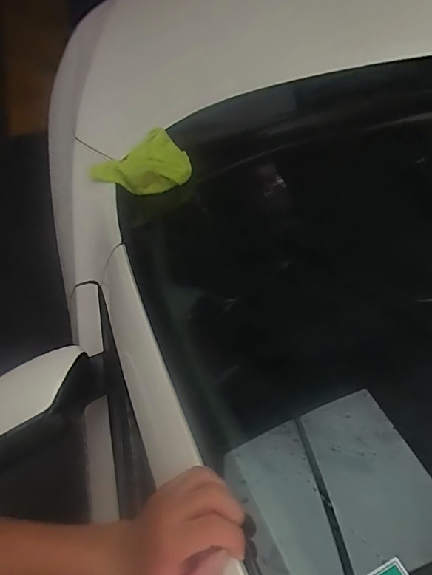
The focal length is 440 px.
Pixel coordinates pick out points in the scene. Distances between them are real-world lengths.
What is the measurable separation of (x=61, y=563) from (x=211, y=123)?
3.300 ft

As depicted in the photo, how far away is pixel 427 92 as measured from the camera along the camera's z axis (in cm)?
115.1

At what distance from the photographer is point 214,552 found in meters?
0.363

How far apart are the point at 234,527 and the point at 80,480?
499mm

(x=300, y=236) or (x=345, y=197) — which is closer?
(x=345, y=197)

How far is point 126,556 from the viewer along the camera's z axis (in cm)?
38.7

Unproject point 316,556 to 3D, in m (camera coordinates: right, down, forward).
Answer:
(0.085, 0.229, 0.371)

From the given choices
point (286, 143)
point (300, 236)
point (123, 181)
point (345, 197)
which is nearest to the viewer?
point (123, 181)

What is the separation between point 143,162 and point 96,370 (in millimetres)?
429

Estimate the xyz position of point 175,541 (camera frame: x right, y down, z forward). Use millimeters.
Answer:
(-34, 214, 369)

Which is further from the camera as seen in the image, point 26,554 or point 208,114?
point 208,114

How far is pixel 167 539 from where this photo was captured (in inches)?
14.60

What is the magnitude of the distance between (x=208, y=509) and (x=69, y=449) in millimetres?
464

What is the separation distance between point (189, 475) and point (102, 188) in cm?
67.5

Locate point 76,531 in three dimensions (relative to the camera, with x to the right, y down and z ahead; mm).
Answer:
(-132, 231, 414)

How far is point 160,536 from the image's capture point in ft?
1.225

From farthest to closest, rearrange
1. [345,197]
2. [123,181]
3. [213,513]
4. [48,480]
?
[345,197] → [123,181] → [48,480] → [213,513]

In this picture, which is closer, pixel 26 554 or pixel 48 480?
pixel 26 554

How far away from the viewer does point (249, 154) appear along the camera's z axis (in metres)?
1.050

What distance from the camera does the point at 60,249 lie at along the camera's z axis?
102.0cm

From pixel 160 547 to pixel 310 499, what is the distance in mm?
137

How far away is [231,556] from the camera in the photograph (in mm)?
362

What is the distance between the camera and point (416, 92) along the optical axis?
1.141 meters
